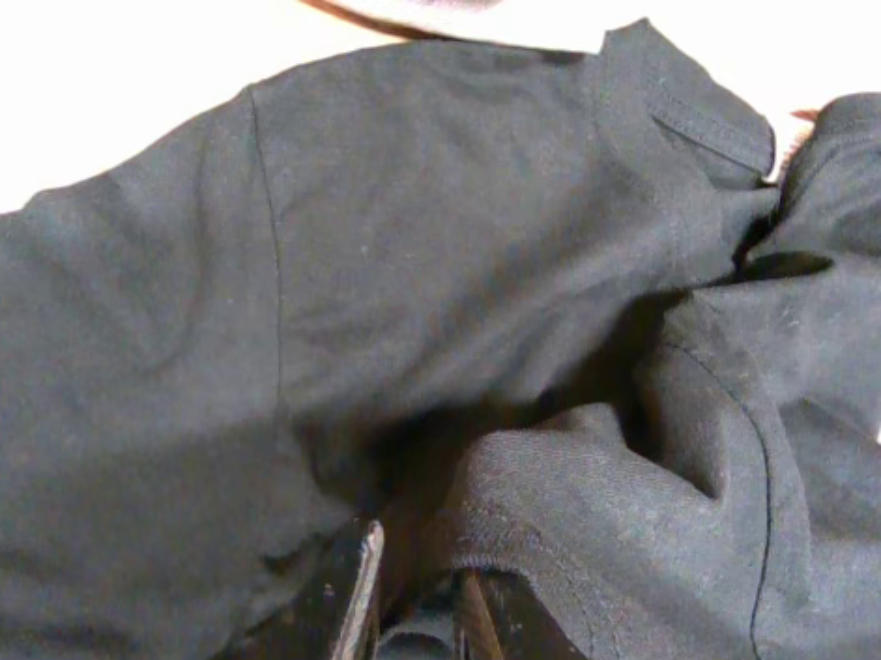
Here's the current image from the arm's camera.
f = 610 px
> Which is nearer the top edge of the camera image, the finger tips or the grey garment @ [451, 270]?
The grey garment @ [451, 270]
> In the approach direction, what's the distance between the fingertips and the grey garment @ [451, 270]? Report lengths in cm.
Roughly 13.9 centimeters
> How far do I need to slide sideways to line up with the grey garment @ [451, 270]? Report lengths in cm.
Right 1.1 centimeters
